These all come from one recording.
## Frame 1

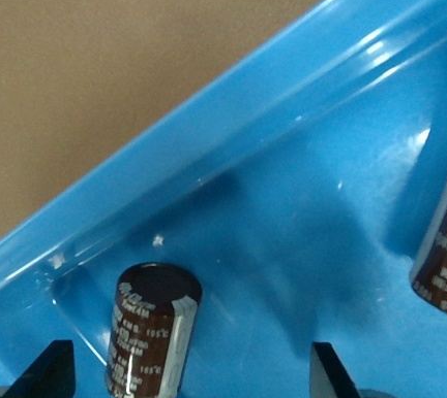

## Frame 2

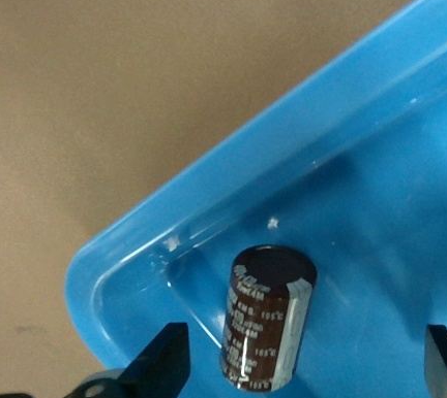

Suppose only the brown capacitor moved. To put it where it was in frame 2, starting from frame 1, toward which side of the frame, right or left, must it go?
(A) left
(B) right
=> (B)
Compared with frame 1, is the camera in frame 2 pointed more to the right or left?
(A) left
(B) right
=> (A)
